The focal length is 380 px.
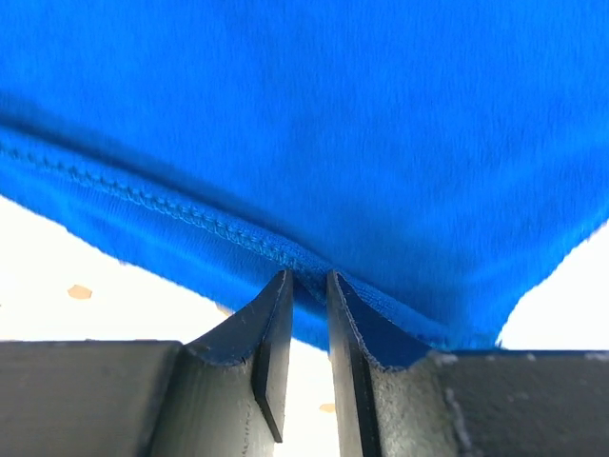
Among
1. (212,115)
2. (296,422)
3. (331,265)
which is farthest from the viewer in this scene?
(296,422)

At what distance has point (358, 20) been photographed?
112 mm

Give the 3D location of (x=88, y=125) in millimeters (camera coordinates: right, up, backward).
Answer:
(-84, 41, -139)

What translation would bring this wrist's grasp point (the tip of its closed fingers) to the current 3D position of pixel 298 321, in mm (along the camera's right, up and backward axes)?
(-5, -22, -21)

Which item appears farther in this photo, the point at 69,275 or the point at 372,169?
the point at 69,275

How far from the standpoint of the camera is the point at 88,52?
126 millimetres

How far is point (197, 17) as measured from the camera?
0.117 meters

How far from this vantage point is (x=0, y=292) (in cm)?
19.4

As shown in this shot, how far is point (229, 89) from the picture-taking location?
12.6 centimetres

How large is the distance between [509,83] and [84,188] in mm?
161

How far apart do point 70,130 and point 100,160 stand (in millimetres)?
15

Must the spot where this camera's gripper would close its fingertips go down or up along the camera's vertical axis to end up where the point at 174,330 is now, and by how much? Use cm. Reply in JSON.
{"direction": "down", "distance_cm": 3.2}

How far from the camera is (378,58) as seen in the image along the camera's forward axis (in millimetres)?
117

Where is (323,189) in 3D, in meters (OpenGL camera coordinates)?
(0.004, 0.016, -0.139)

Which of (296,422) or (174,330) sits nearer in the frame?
(174,330)

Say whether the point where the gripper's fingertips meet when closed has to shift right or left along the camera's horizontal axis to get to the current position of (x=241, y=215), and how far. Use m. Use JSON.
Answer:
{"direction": "left", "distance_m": 0.027}

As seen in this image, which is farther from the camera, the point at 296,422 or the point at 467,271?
the point at 296,422

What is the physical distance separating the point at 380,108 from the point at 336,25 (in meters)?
0.029

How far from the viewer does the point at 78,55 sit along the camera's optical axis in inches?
4.99

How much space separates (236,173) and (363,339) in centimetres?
8.4

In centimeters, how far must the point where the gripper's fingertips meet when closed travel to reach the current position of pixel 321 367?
6.8

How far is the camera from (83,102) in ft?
0.442

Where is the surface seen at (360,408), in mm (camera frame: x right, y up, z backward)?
(10, -35, -74)

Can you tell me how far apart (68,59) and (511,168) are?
0.515ft

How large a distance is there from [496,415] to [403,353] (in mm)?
43

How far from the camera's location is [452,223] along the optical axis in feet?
0.454

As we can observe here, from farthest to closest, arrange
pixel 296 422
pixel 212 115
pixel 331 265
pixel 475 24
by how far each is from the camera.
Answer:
1. pixel 296 422
2. pixel 331 265
3. pixel 212 115
4. pixel 475 24
